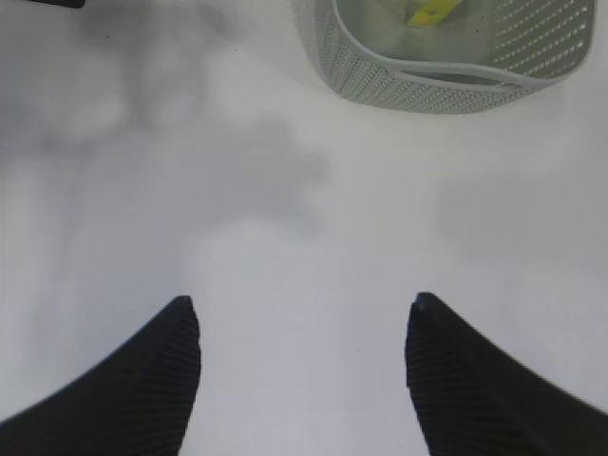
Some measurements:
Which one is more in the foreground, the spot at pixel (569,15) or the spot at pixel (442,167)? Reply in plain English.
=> The spot at pixel (569,15), I think.
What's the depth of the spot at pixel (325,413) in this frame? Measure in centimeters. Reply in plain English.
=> 29.5 cm or so.
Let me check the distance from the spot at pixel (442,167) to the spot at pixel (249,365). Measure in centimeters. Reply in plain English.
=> The distance is about 18.7 cm.
